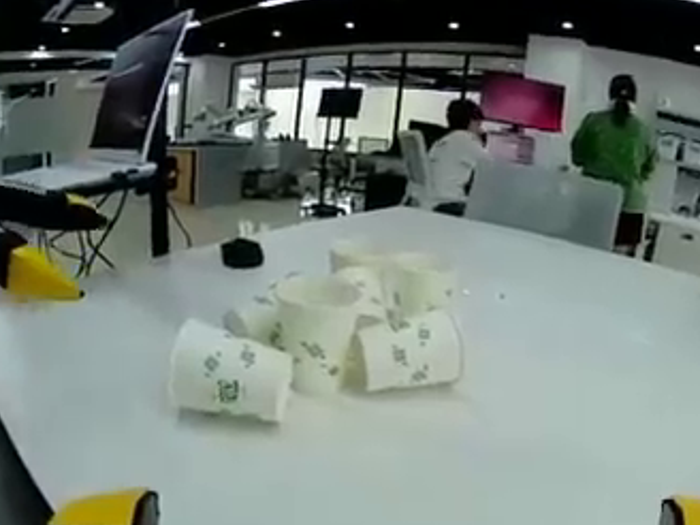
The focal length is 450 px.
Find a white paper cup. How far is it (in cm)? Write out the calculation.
Location: (314, 355)
Opposite edges: (313, 393), (318, 278)
Size in pixels = sqrt((318 - 313)^2 + (393 - 278)^2) = 115 px
Actual size ≈ 10.0 cm
Depth = focal length * actual size / size in pixels = 450 * 10.0 / 115 = 39.1 cm
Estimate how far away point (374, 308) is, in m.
0.43
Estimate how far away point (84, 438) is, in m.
0.26
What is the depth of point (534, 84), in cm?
285.9
